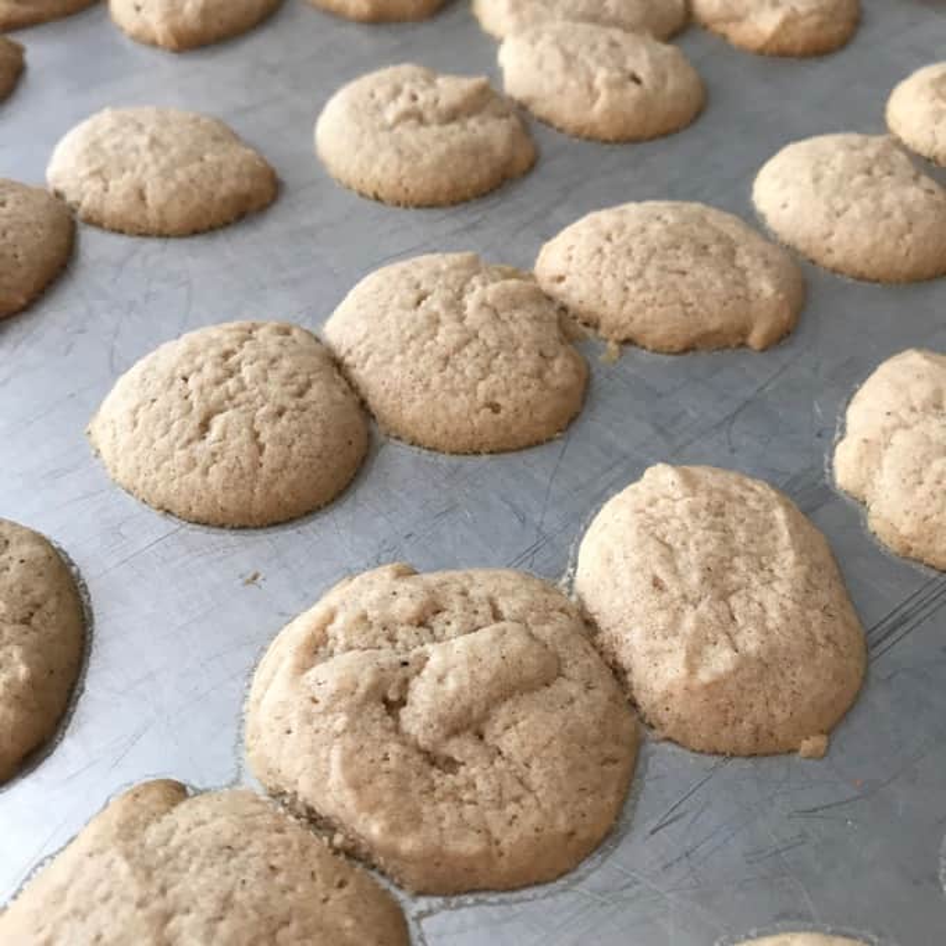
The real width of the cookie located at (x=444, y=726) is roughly 5.7 cm.
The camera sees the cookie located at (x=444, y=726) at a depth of 23.9 cm.
